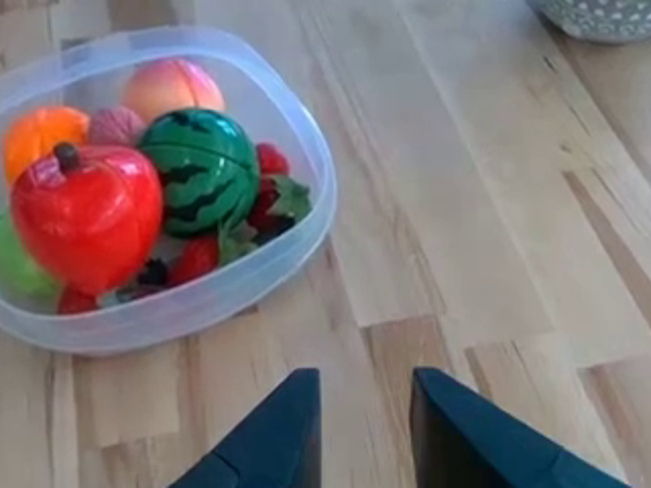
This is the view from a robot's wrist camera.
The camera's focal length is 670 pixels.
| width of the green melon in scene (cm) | 4.3 |
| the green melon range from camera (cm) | 28.2 |
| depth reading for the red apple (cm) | 24.8 |
